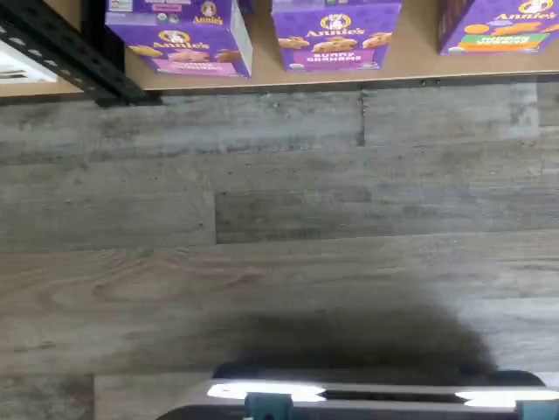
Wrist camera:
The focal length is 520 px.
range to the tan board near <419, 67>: 75.7 cm
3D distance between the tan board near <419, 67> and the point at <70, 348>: 68.2 cm
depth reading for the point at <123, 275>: 84.0 cm
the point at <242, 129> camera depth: 83.9 cm
